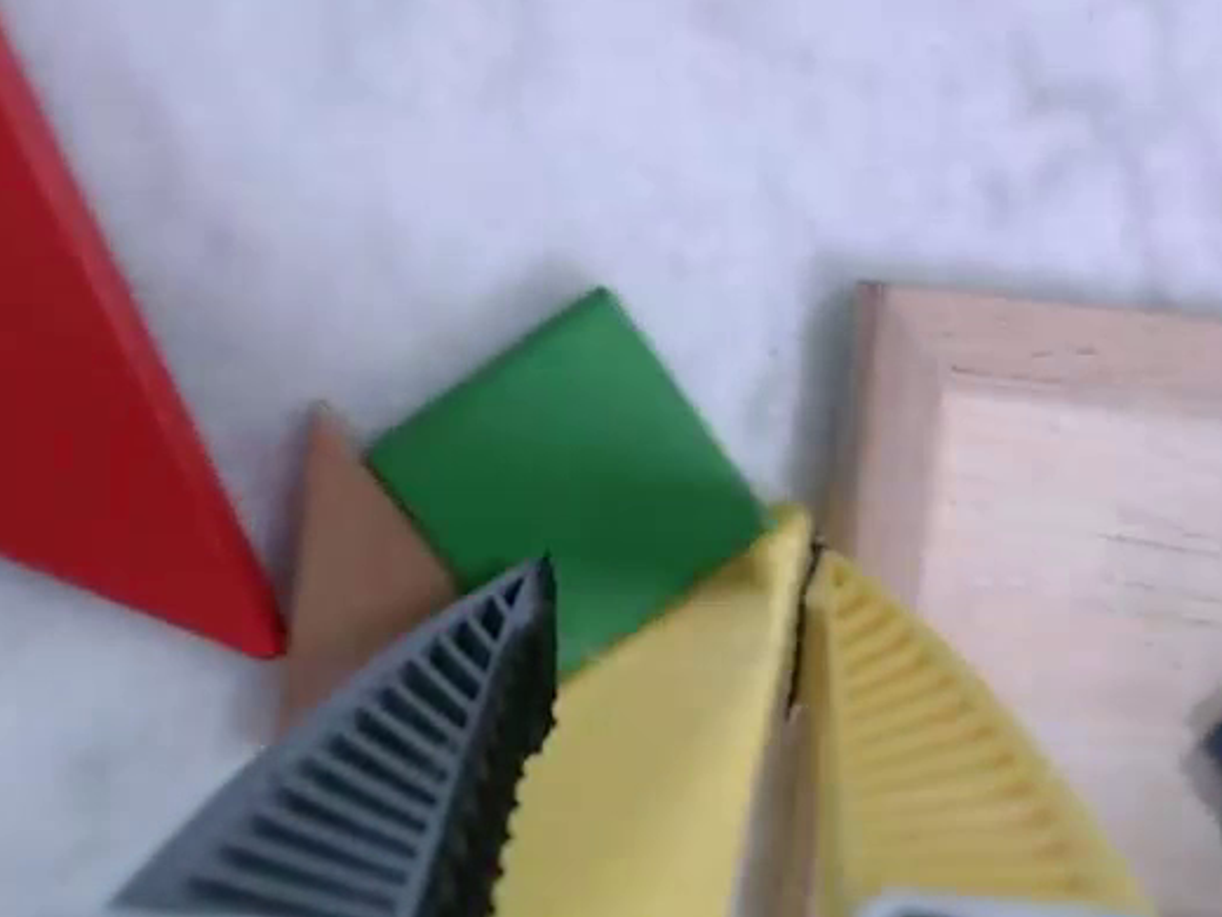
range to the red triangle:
113 millimeters
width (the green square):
34 millimeters
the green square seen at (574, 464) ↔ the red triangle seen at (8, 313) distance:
63 millimeters
